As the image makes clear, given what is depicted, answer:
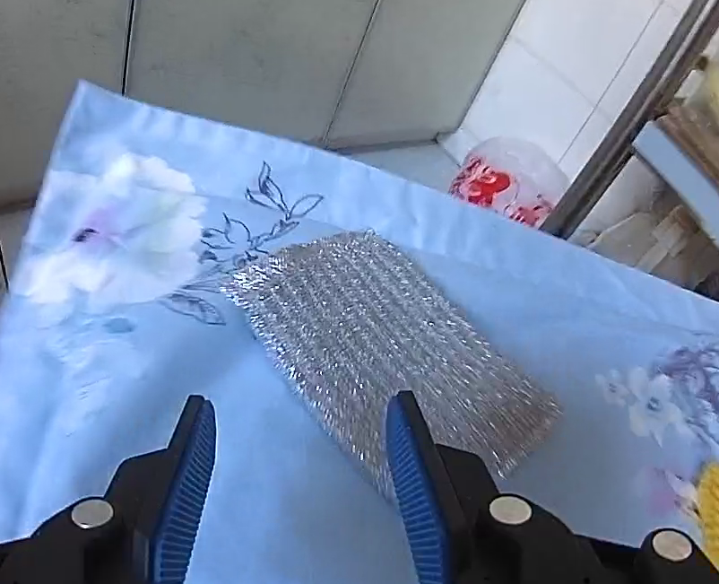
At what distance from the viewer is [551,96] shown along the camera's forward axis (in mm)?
1029

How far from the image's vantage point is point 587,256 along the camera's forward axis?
305 millimetres

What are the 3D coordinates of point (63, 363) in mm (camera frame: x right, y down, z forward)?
(-100, 25, 167)

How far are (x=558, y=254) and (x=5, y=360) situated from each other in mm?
275

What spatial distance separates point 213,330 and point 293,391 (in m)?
0.038

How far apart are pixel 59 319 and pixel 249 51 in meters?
0.688

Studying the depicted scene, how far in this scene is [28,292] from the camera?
18.4 centimetres

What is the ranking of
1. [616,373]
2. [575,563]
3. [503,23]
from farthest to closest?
[503,23], [616,373], [575,563]

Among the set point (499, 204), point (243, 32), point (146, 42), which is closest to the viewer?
point (146, 42)

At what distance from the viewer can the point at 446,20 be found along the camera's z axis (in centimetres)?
92.5

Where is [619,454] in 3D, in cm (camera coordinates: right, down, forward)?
(12.9, 8.0, 24.3)

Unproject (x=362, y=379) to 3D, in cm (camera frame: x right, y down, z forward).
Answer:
(0.1, 3.3, 20.8)

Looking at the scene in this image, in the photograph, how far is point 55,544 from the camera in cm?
6.5

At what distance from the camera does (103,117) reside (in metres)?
0.231

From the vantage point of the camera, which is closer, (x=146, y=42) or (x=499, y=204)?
(x=146, y=42)

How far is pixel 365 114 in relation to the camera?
1027 mm

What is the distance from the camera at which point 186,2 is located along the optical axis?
0.627 m

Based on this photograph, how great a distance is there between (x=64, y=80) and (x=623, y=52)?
93.4 cm

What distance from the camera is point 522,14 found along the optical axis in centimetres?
100.7

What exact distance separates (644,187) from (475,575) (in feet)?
2.998

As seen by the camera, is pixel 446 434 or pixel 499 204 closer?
pixel 446 434

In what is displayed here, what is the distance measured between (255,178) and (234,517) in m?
0.151

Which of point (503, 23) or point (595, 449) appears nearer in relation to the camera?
point (595, 449)
